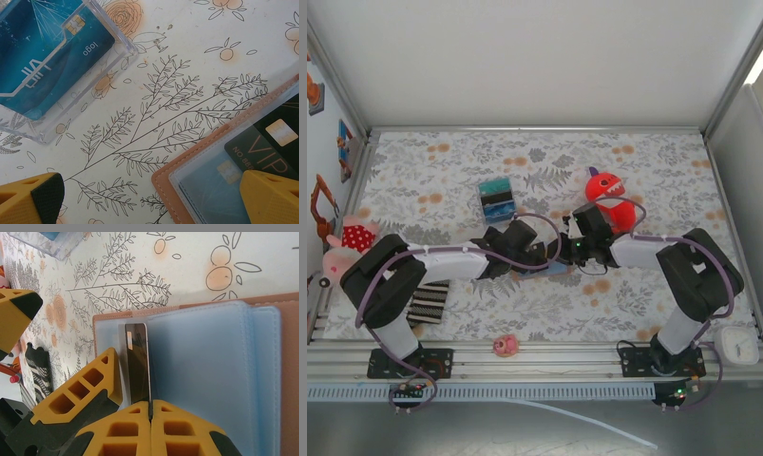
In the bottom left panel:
| jaw tips to the dark card at <137, 367> forward along the gripper's axis | 1.0 inches |
| jaw tips to the card holder at <200, 372> forward along the gripper's axis | 0.4 inches |
| left or right from the jaws to the card holder at <200, 372> | right |
| planar end effector move to the dark card at <137, 367> | 0.3 inches left, 0.4 inches up |
